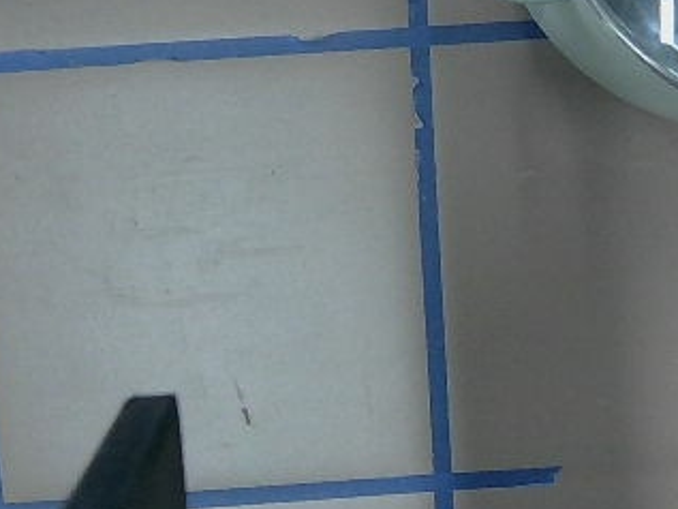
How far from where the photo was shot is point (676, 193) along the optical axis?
0.51m

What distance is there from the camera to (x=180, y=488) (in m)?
0.15

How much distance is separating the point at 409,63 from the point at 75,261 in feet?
0.65

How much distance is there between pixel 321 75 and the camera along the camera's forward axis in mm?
501

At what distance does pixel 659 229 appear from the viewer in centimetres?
51.1

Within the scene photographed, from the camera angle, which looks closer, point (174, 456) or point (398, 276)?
point (174, 456)

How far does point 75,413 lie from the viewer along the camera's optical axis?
54.6cm

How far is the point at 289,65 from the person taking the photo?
1.642 feet

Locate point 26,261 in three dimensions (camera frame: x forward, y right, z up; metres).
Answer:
(0.528, -0.160, -0.003)

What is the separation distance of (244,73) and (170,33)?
4.2 centimetres

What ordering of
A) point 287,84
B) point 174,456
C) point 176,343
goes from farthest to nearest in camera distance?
point 176,343 > point 287,84 > point 174,456

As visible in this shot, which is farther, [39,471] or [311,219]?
[39,471]

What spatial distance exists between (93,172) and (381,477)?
22.1 centimetres

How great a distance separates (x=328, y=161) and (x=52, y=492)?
23.2 centimetres

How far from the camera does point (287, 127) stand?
1.665 ft

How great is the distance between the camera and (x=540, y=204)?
0.51 m

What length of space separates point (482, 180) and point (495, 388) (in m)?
0.11

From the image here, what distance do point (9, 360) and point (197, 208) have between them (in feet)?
0.42

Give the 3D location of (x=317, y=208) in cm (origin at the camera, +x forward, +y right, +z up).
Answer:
(51.6, -1.1, 2.4)

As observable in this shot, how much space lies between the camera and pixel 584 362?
0.53 m

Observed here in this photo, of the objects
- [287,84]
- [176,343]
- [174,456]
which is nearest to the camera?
[174,456]

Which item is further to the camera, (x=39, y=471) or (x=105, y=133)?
(x=39, y=471)

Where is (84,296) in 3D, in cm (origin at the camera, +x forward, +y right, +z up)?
(53.1, -13.1, -2.1)
